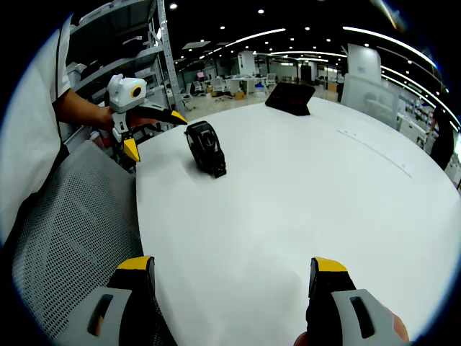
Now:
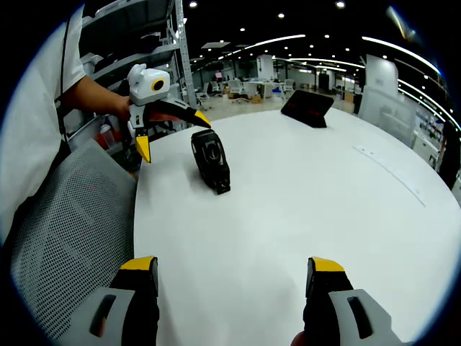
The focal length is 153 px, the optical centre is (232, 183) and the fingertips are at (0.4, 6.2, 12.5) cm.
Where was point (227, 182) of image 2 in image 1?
[223, 166]
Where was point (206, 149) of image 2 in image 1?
[202, 137]
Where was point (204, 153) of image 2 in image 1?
[201, 141]
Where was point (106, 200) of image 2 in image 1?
[107, 198]
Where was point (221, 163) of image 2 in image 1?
[216, 150]
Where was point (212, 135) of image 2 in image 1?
[205, 125]
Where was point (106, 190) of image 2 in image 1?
[107, 188]
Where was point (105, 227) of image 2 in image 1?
[108, 223]
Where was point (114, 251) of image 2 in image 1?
[119, 246]
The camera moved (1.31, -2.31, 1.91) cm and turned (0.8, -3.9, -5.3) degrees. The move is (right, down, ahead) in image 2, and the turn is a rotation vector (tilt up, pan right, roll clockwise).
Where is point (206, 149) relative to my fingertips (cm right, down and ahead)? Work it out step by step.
In image 1: (202, 137)
Lens distortion: too large to triangulate
Estimated depth ≈ 23.0 cm
Right of the camera = (x − centre x) × depth / focal length = (206 − 232) × 23.0 / 153 = -3.9 cm
Down from the camera = (y − centre y) × depth / focal length = (149 − 183) × 23.0 / 153 = -5.1 cm
Offset = (right, down, depth) − fingertips = (-3.9, -5.1, 23.0) − (0.4, 6.2, 12.5) = (-4.3, -11.3, 10.5) cm
Is that point where the fingertips would close? no
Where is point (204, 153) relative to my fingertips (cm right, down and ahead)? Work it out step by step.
In image 1: (201, 141)
Lens distortion: too large to triangulate
Estimated depth ≈ 23.1 cm
Right of the camera = (x − centre x) × depth / focal length = (204 − 232) × 23.1 / 153 = -4.2 cm
Down from the camera = (y − centre y) × depth / focal length = (153 − 183) × 23.1 / 153 = -4.5 cm
Offset = (right, down, depth) − fingertips = (-4.2, -4.5, 23.1) − (0.4, 6.2, 12.5) = (-4.6, -10.7, 10.6) cm
Is that point where the fingertips would close? no
